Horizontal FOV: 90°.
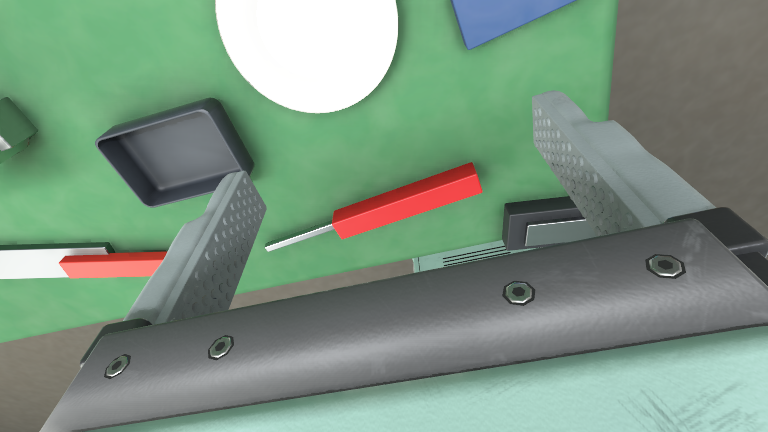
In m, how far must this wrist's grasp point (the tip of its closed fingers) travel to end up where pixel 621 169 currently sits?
0.082

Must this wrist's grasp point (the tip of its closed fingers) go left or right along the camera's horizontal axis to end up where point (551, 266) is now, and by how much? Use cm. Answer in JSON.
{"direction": "right", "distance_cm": 2.5}

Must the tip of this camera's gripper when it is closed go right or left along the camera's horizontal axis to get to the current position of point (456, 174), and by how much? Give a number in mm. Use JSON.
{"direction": "right", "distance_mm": 81}

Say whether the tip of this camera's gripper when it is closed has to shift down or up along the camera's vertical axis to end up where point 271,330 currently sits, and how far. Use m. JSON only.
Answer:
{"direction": "down", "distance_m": 0.043}

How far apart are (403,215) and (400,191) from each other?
0.094ft

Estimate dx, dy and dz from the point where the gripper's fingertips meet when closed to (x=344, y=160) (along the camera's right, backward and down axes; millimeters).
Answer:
(-46, -291, -40)

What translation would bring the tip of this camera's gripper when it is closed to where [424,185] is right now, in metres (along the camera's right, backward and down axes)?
(0.046, -0.295, -0.012)

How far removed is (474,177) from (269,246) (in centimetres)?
27.3

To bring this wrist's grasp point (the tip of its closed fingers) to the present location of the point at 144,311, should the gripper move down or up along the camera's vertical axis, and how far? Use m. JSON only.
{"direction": "down", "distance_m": 0.048}

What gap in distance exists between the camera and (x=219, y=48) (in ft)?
1.200

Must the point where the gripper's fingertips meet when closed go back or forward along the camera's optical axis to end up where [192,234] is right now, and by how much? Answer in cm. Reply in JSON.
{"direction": "back", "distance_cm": 2.8}

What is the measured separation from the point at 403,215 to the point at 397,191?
0.030 meters

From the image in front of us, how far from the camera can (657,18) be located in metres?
1.067

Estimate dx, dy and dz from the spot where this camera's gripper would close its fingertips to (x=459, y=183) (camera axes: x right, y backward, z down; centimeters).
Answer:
(8.3, -27.9, -1.3)

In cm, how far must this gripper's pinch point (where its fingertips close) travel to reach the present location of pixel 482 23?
25.3

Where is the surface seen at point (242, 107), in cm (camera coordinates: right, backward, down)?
(-14.8, -40.2, -11.3)

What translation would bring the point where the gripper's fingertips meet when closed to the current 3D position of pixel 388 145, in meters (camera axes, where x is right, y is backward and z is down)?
(0.004, -0.280, -0.056)

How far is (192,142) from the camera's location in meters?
0.422

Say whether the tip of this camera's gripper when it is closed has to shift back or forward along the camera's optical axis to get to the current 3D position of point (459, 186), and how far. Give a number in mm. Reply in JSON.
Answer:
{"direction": "forward", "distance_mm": 281}

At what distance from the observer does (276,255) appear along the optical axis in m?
0.532
